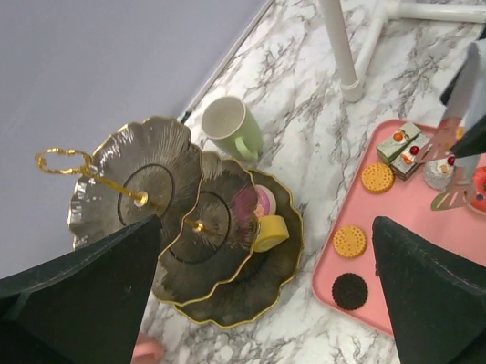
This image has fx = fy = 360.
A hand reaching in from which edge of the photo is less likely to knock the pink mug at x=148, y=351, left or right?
right
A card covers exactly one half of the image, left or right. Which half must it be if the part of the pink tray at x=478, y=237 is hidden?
right
